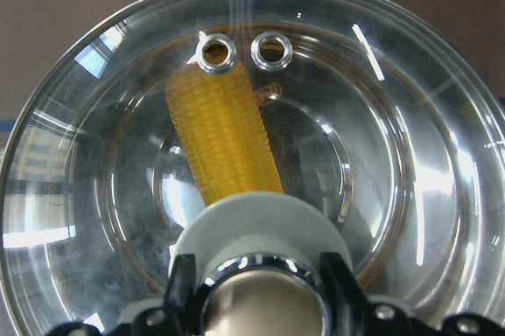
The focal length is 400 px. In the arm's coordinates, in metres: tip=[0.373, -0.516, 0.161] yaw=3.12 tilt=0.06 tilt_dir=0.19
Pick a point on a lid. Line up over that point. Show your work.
Lid: at (315, 93)
Spot straight below the gripper: (257, 275)
Offset right in the picture ≈ 0.041 m
Offset up in the picture ≈ 0.068 m
Picture right, in the arm's axes = (cos(yaw), sin(yaw)) = (cos(3.12), sin(3.12)) = (-1.000, 0.022)
Picture up, in the arm's axes = (-sin(yaw), cos(yaw)) = (-0.022, -1.000)
Move = offset right × picture right + offset up × picture up = 0.041 × (-1.000, 0.022) + 0.068 × (-0.022, -1.000) = (-0.042, -0.067) m
New position = tip + move = (0.373, -0.516) + (-0.042, -0.067) = (0.331, -0.583) m
Distance to move = √((-0.042)² + (-0.067)²) = 0.079 m
Lined up before the move (within 0.02 m)? 0.079 ≥ 0.02, so no
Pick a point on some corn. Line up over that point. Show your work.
Corn: at (213, 110)
Spot straight below the gripper: (257, 275)
Offset right in the picture ≈ -0.020 m
Offset up in the picture ≈ 0.062 m
Picture right, in the arm's axes = (cos(yaw), sin(yaw)) = (cos(3.12), sin(3.12)) = (-1.000, 0.022)
Picture up, in the arm's axes = (-sin(yaw), cos(yaw)) = (-0.022, -1.000)
Move = offset right × picture right + offset up × picture up = -0.020 × (-1.000, 0.022) + 0.062 × (-0.022, -1.000) = (0.019, -0.062) m
New position = tip + move = (0.373, -0.516) + (0.019, -0.062) = (0.392, -0.578) m
Distance to move = √(0.019² + (-0.062)²) = 0.065 m
Lined up before the move (within 0.02 m)? 0.065 ≥ 0.02, so no
